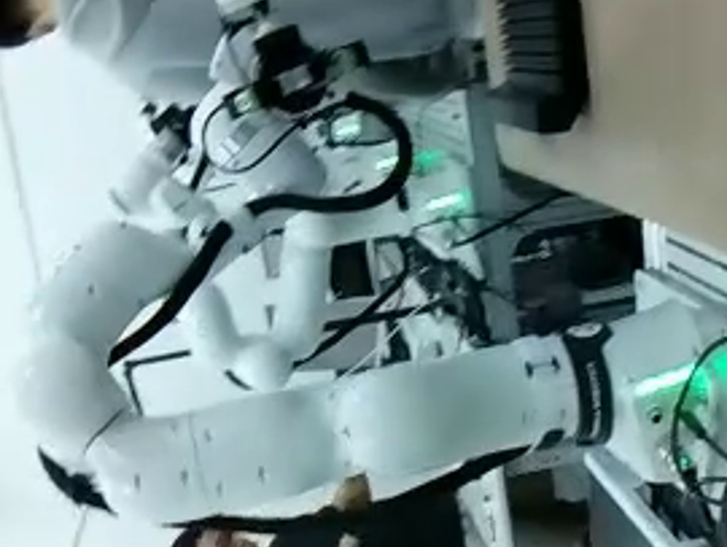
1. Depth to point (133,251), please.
Maybe 41.7in.
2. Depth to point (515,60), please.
Maybe 36.7in.
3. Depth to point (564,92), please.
Maybe 31.3in.
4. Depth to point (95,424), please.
Maybe 38.0in.
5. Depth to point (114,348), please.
Maybe 41.3in.
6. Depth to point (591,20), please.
Maybe 29.9in.
